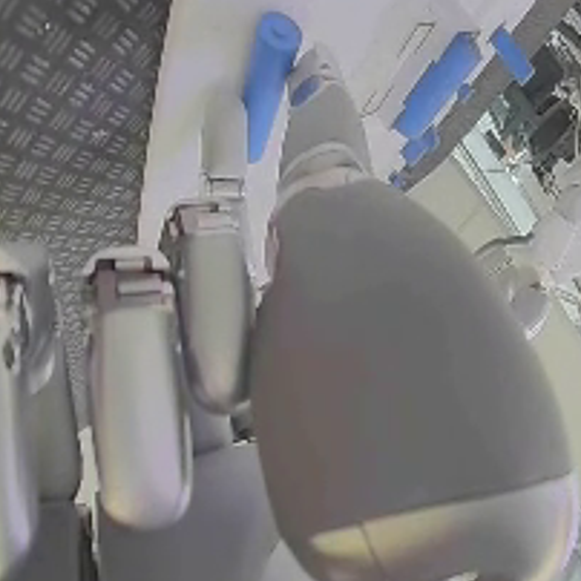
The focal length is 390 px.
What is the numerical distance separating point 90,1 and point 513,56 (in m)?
0.31

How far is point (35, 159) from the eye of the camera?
0.10 meters

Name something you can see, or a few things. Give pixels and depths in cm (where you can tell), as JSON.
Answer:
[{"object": "small blue peg", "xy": [268, 76]}, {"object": "blue block", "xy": [438, 81], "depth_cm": 19.3}]

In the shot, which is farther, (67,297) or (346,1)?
(67,297)

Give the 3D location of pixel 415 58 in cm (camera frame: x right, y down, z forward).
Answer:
(6.5, -9.4, 17.8)

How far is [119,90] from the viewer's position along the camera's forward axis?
0.10 meters

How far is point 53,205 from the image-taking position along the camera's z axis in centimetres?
12.0

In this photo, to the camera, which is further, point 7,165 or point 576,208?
point 576,208

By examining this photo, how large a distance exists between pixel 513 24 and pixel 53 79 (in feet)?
1.25

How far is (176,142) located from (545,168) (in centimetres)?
208.6

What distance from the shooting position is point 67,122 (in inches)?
3.81

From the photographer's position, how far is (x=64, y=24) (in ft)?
0.24

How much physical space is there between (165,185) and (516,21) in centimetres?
34.8

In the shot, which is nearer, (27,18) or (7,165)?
(27,18)

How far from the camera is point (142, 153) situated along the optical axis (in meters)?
0.13

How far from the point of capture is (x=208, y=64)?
0.12 meters

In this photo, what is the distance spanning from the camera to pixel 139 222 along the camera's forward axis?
16.7 centimetres

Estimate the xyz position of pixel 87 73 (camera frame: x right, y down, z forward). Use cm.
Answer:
(-5.5, -4.5, 8.9)
